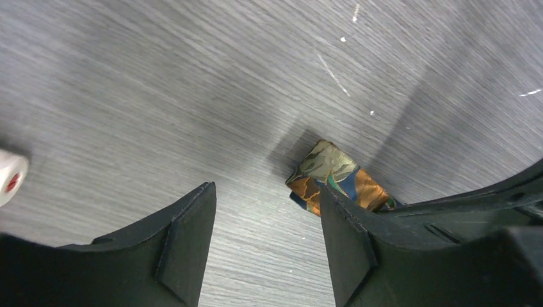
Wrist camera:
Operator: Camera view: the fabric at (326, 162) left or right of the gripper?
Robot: Right.
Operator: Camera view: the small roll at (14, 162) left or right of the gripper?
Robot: Left.
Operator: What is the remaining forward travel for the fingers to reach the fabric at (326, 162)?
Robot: 1.3 in.
